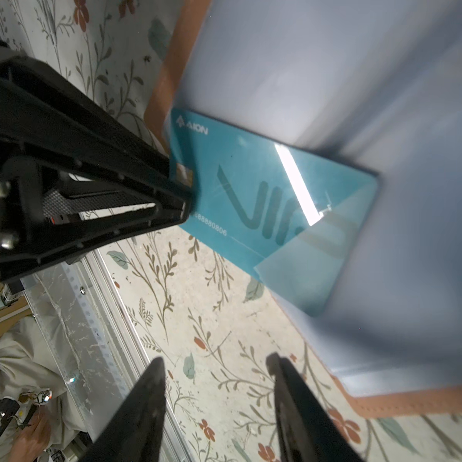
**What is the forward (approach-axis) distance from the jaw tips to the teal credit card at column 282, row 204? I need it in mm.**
26 mm in the pointing direction.

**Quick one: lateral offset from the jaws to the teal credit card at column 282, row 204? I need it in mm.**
Should be 21 mm right.

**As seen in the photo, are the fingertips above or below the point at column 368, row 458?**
The fingertips appear above the point at column 368, row 458 in the photo.

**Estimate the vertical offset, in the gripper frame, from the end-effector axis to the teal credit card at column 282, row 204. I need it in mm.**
It's 52 mm up.

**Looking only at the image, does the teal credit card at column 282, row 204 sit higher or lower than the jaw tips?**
The teal credit card at column 282, row 204 is higher in the image.

